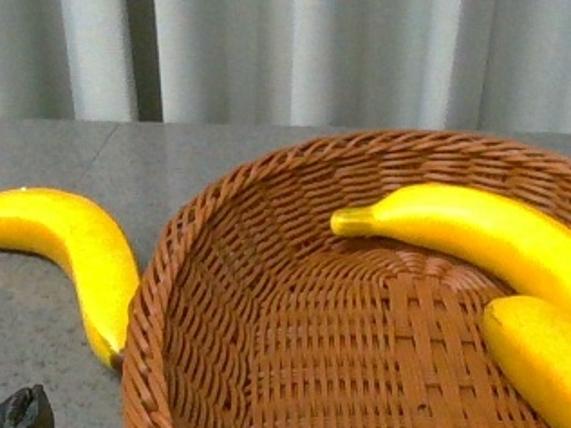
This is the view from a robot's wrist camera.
As far as I can tell, the surface at x=38, y=253 is 16.5 inches from the camera.
From the surface at x=393, y=257 to the surface at x=38, y=253 it is 8.1 inches.
The surface at x=553, y=282 lies at roughly 13.3 inches from the camera.
The z-distance from the camera to the surface at x=393, y=257 is 15.8 inches.
The distance from the surface at x=185, y=311 to the surface at x=523, y=253 is 6.8 inches.
Between the surface at x=185, y=311 and the surface at x=246, y=289, the one lying at greater depth is the surface at x=246, y=289.
The surface at x=327, y=414 lies at roughly 11.9 inches from the camera.
The surface at x=523, y=253 appears at a camera distance of 14.1 inches.
